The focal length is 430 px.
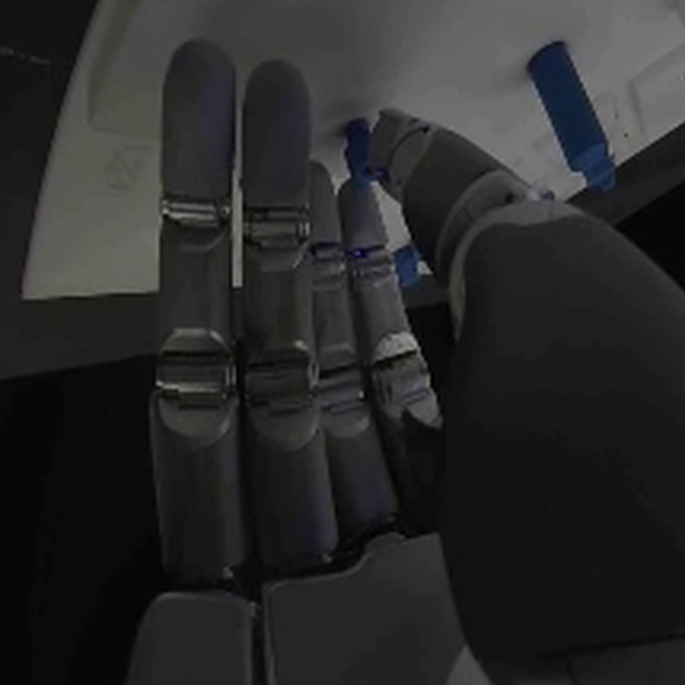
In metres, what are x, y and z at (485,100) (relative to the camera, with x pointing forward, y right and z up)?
(0.145, 0.051, 0.073)

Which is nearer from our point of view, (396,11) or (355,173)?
(396,11)

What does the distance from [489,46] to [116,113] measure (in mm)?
108

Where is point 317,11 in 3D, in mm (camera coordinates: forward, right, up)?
(90, -9, 61)

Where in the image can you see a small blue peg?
[358,148]

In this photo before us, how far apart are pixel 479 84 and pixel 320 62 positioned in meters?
0.063

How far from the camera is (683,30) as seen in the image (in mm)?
138

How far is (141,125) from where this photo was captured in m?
0.102

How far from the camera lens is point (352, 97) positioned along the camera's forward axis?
122mm

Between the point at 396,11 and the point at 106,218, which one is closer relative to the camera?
the point at 396,11

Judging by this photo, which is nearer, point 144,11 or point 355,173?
point 144,11

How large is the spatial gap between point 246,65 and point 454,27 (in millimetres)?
58

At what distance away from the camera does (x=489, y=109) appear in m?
0.152

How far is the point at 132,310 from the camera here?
0.250m

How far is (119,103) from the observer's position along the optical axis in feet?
0.303

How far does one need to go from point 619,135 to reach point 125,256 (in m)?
0.303

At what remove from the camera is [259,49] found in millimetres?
95

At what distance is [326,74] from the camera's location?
0.110 m
